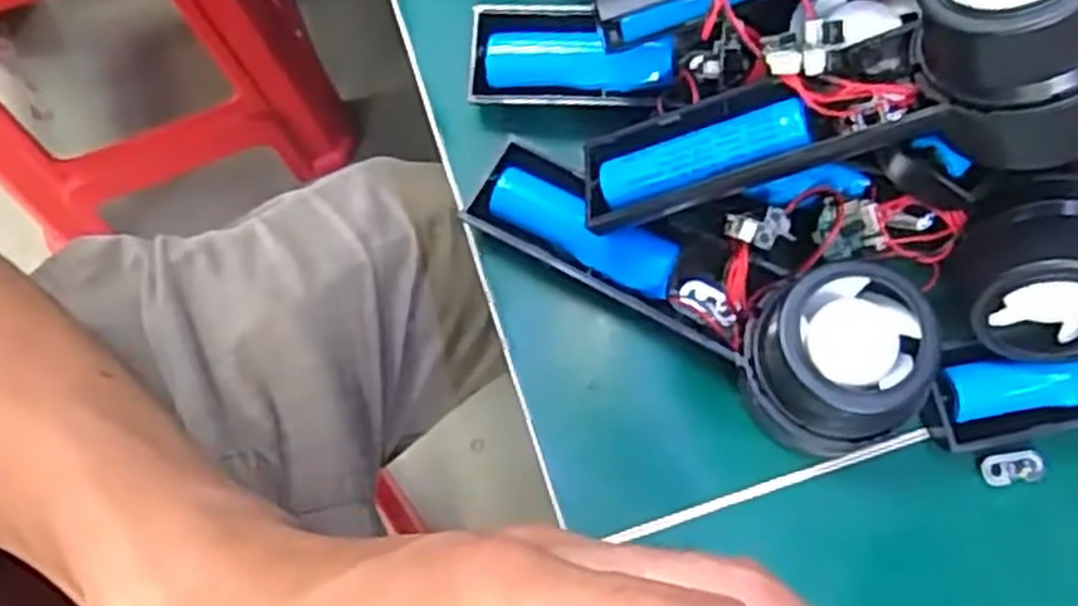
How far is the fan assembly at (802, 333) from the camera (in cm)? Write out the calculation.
Edge pixels: (467, 220), (938, 376)
Real size ~ 16.6 cm
Size in pixels = sqrt((938 - 467)**2 + (376 - 220)**2) = 496 px
Focal length ~ 930 px
Distance = focal length * real size / size in pixels = 930 * 16.6 / 496 = 31.1 cm
